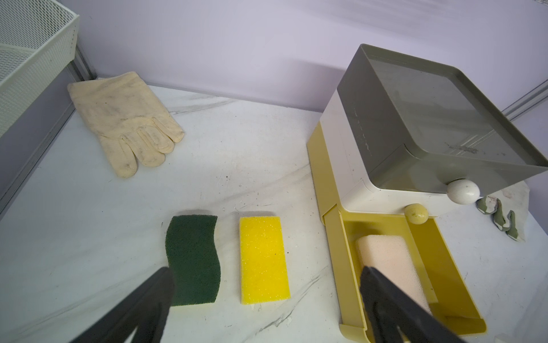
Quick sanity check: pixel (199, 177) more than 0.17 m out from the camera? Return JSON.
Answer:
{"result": true}
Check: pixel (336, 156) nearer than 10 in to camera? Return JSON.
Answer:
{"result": false}
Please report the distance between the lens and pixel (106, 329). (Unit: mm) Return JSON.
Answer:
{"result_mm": 60}
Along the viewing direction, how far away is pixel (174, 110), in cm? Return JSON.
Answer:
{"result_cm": 43.1}
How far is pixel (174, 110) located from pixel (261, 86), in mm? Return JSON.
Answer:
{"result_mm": 222}
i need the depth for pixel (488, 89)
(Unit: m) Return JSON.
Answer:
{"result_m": 0.555}
